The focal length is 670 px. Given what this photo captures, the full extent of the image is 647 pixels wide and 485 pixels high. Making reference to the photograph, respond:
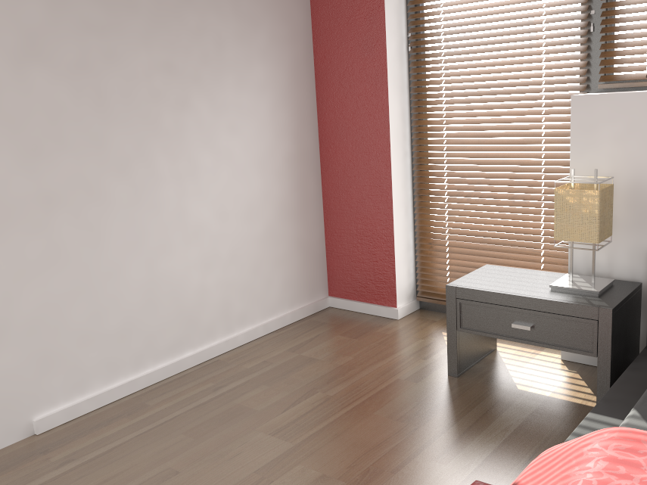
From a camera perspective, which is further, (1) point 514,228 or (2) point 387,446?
(1) point 514,228

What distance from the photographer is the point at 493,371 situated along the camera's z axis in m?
3.03

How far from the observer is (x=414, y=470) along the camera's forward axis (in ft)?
7.50

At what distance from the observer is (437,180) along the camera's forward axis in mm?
3678

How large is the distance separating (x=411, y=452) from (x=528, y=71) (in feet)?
6.41

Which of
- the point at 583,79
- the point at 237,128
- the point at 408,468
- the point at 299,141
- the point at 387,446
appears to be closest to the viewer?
the point at 408,468

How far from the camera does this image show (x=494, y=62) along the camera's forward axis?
132 inches

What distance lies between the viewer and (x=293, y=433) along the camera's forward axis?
259 cm

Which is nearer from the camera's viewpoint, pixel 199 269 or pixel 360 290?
pixel 199 269

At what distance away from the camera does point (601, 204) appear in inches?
102

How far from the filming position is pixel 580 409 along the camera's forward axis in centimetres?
263

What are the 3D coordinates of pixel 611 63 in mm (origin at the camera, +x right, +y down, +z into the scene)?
(1283, -800, 2989)

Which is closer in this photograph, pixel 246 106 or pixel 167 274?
pixel 167 274

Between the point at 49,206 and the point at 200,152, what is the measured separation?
81 centimetres

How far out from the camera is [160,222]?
3097 millimetres

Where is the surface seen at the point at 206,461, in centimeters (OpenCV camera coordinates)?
(-42, 79, 243)

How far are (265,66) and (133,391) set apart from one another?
1761mm

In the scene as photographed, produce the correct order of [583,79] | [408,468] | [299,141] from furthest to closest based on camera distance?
1. [299,141]
2. [583,79]
3. [408,468]

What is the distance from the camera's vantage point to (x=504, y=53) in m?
3.31

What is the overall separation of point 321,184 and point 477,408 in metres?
1.74

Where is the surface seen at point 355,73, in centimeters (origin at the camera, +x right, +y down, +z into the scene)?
(17, -93, 366)

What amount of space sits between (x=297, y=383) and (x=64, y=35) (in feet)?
5.77

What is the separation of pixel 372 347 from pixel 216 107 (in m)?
1.43
